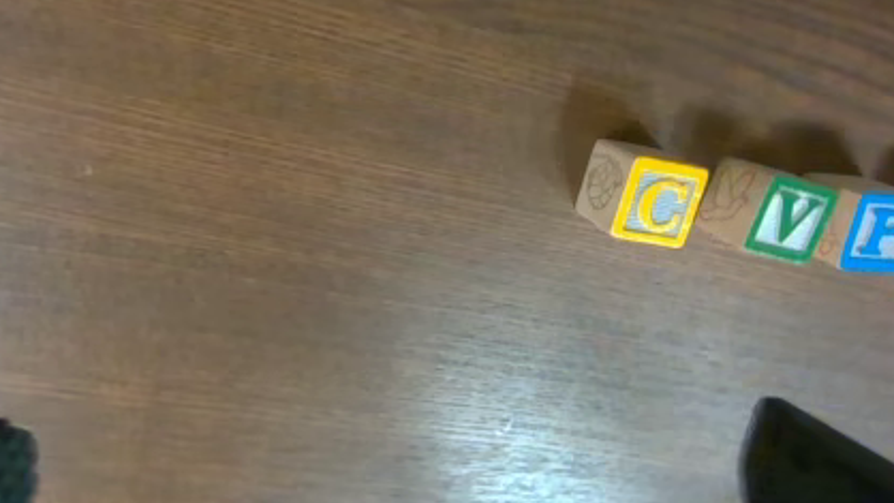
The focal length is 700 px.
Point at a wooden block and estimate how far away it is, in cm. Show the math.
Location: (766, 208)
Opposite edges: (753, 253), (779, 172)
Span in the image = √((779 − 753)² + (253 − 172)²) = 85 px
Real span ≈ 3.1 cm
Depth = focal length × real span / span in the image = 700 × 3.1 / 85 = 25.5 cm
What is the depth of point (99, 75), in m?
0.233
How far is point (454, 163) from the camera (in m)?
0.260
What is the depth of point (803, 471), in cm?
8.1
